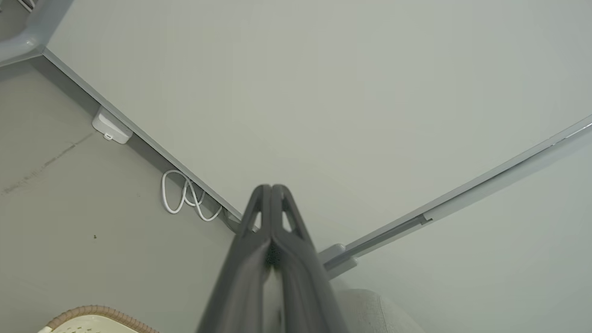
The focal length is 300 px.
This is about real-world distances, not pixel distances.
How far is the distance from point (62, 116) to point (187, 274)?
1.574 ft

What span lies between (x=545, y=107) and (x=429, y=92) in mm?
286

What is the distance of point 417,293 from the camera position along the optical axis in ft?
3.507

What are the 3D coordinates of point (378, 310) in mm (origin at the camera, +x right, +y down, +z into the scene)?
(183, 319, 648)

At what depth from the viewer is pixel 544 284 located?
102.6 cm

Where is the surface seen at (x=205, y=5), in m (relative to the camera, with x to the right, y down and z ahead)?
(-0.185, -0.330, 0.593)

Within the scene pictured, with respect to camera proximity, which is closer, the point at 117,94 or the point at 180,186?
the point at 117,94

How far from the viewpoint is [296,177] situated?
31.96 inches

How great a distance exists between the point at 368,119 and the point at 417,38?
0.652 feet

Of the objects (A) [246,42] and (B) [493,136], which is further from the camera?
(B) [493,136]

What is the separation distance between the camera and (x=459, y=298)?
1077 mm

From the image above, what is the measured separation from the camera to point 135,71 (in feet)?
2.161

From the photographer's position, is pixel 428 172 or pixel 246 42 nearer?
pixel 246 42

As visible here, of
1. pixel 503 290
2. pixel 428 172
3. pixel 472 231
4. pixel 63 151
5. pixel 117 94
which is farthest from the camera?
pixel 503 290

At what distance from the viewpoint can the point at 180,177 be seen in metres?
0.874

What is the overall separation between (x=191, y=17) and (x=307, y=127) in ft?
1.160

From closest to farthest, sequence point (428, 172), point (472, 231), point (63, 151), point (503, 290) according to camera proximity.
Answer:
1. point (63, 151)
2. point (428, 172)
3. point (472, 231)
4. point (503, 290)

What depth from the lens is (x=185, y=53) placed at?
641 millimetres

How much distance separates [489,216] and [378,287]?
43.3cm

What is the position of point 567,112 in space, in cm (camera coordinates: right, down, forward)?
(64.7, -13.0, 71.5)

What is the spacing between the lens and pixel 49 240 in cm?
48.8

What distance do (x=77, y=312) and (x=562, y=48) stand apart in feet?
3.257

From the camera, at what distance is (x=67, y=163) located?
23.54 inches
